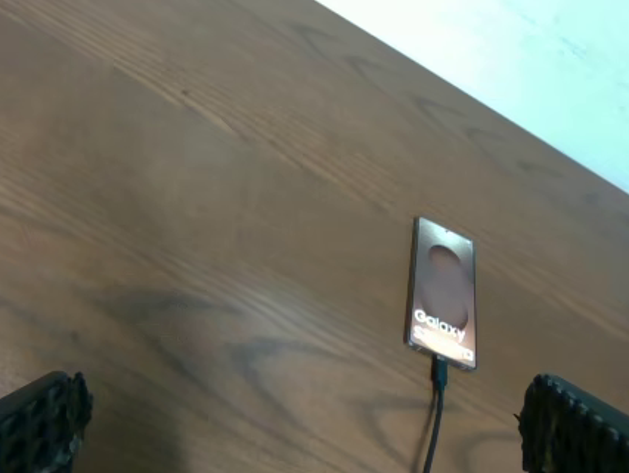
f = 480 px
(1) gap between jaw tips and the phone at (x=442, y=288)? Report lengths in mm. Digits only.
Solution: 427
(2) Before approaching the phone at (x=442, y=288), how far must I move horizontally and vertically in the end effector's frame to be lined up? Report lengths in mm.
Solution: 140 right, 200 down
